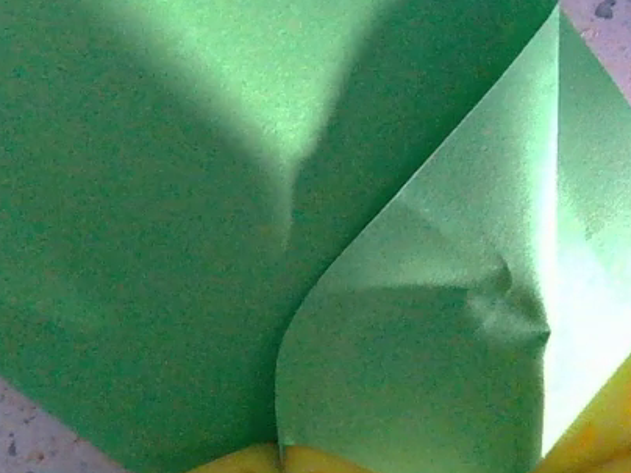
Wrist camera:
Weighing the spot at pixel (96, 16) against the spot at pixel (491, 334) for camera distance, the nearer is the spot at pixel (96, 16).
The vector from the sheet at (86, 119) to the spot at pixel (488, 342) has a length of 6.9 cm.
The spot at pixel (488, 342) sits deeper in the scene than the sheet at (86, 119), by 2.0 cm.
